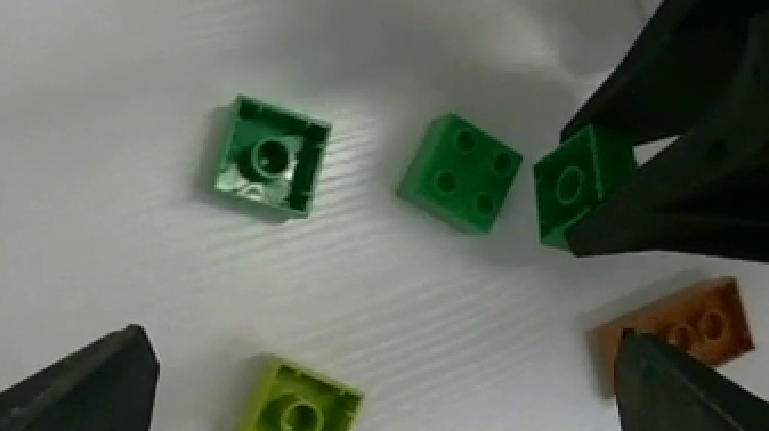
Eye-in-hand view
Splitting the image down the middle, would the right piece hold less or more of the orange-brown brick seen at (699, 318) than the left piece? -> more
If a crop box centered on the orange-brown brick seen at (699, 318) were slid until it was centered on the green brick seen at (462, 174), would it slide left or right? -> left
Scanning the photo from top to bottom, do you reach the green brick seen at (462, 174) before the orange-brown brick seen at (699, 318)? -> yes
